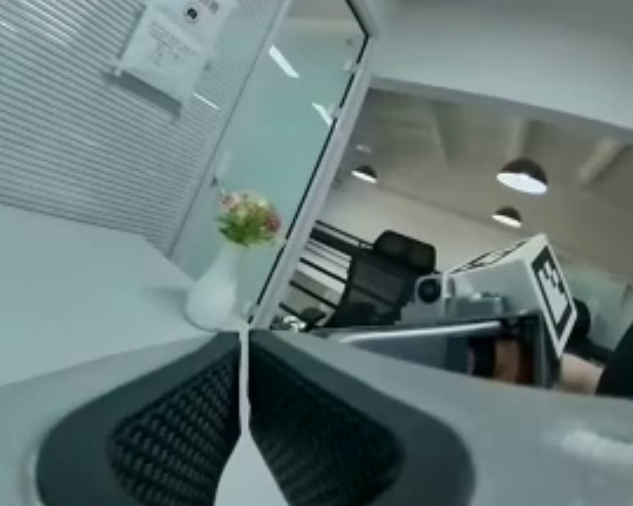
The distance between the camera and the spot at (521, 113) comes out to 2.01m.
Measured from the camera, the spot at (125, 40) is 0.86m away.
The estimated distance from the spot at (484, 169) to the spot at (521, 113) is 4.40m.
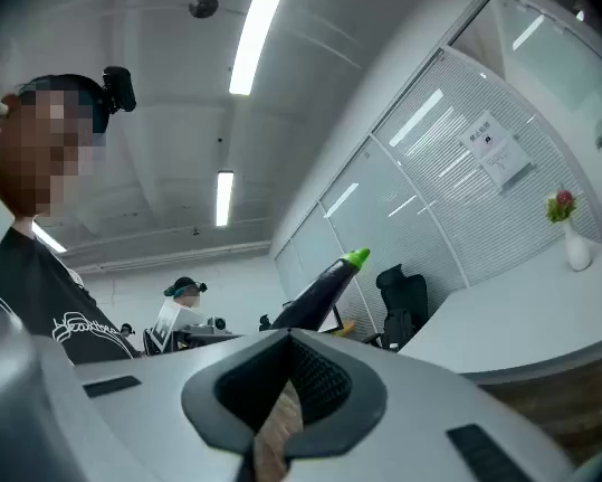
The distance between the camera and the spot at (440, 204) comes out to 1.16m.
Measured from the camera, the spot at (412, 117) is 1.20m away.
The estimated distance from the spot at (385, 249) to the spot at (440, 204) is 0.70m.
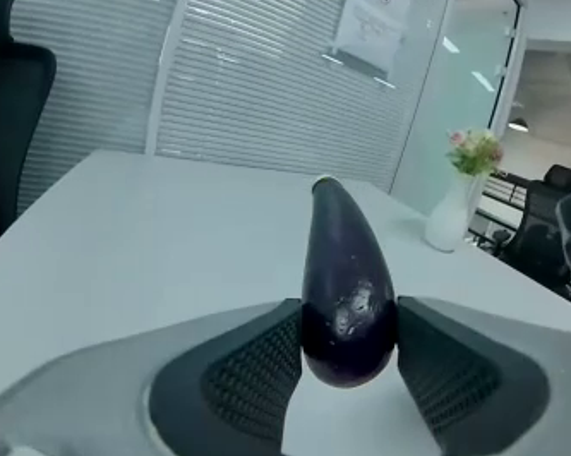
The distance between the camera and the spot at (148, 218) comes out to 0.48m.
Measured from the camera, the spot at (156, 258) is 0.39m away.
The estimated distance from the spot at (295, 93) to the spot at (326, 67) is 0.17m.
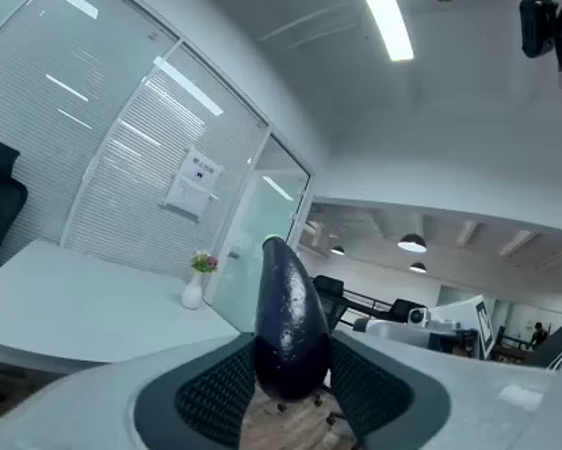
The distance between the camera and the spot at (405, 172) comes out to 2.06m.
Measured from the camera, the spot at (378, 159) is 2.37m away.
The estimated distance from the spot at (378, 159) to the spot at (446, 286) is 5.52m.
